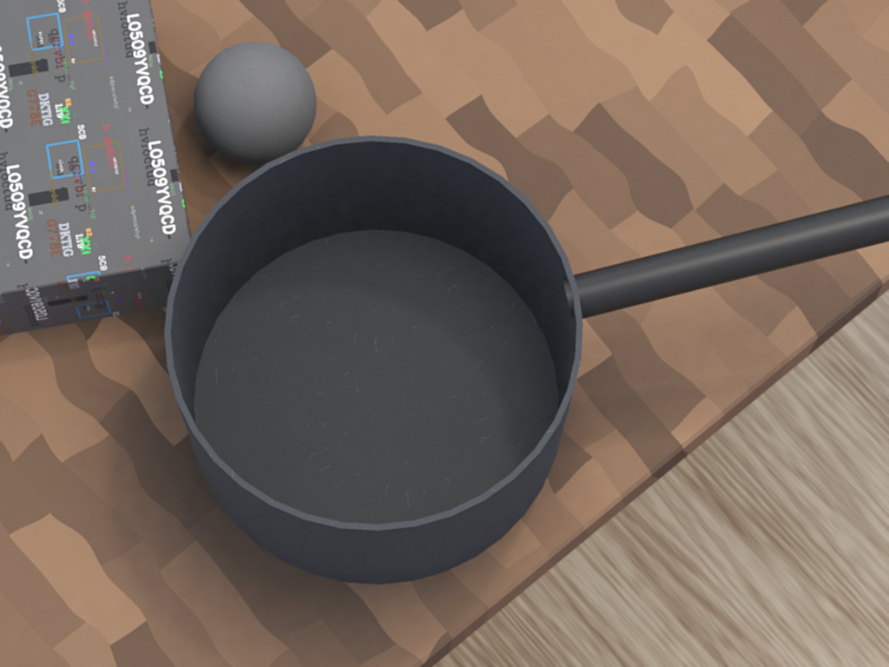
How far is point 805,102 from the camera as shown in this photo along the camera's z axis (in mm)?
1483

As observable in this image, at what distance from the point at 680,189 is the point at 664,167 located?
0.050 ft

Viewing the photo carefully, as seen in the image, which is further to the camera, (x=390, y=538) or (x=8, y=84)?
(x=8, y=84)

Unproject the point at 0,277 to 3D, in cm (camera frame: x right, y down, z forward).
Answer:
(-22.2, -2.8, 137.9)

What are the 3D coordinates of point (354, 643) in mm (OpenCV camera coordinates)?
(-45, 156, 1382)

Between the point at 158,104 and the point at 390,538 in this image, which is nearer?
the point at 390,538

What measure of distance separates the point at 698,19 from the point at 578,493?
0.277 metres

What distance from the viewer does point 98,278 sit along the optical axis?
1.382m

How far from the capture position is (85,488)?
1407 mm

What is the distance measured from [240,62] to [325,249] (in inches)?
4.28

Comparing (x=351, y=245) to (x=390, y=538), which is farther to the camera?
(x=351, y=245)

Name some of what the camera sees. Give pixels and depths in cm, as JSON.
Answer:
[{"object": "ball", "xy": [254, 102], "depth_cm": 141.2}]

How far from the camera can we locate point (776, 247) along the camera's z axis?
1.314m

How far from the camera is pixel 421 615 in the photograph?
1387mm

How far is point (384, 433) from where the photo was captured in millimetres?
1414

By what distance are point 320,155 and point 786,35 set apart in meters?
0.295

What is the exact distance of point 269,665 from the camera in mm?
1378

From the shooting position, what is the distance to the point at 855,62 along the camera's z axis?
1491 millimetres
